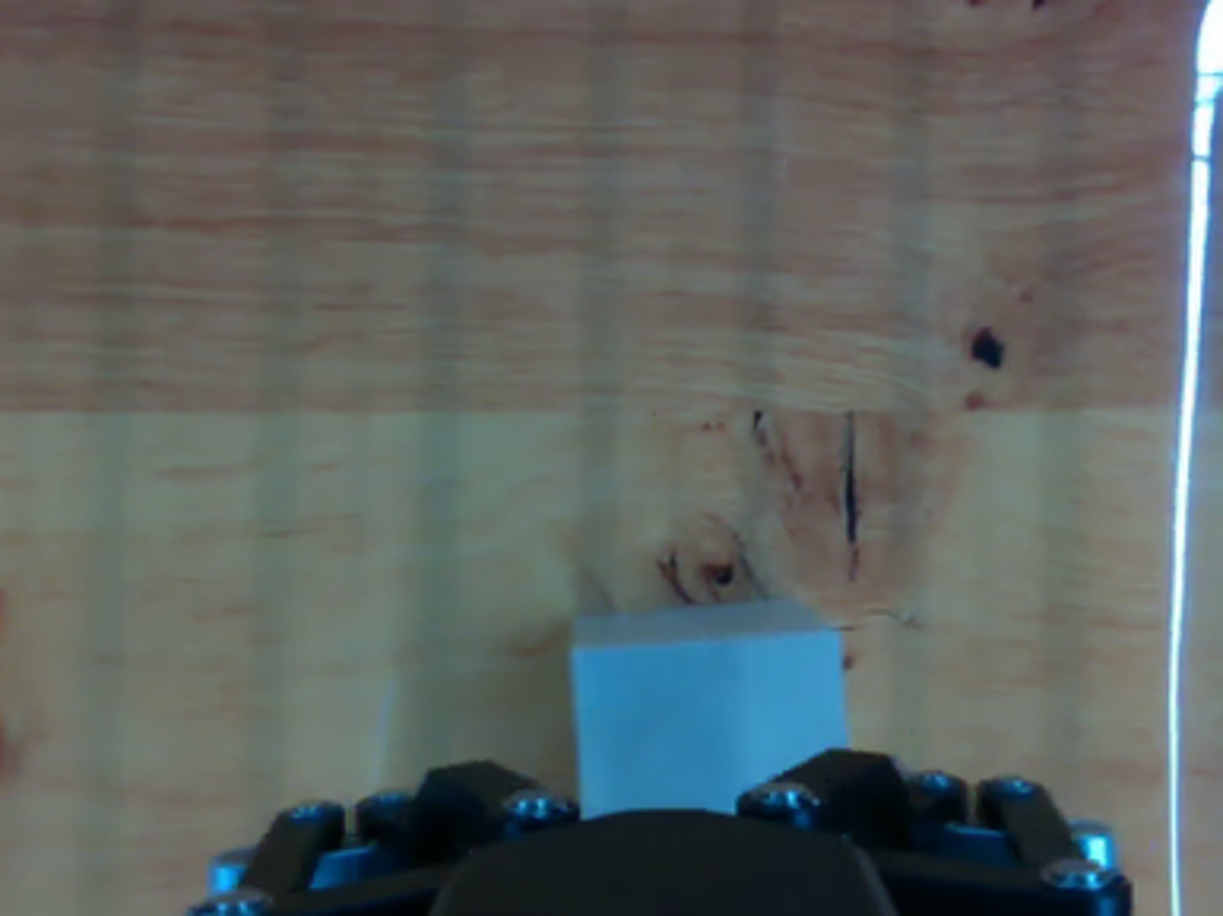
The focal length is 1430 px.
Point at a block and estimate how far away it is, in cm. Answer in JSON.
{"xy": [708, 686], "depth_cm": 30.4}
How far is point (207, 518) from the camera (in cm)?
35.8
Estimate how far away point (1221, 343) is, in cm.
37.9
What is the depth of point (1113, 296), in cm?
37.7
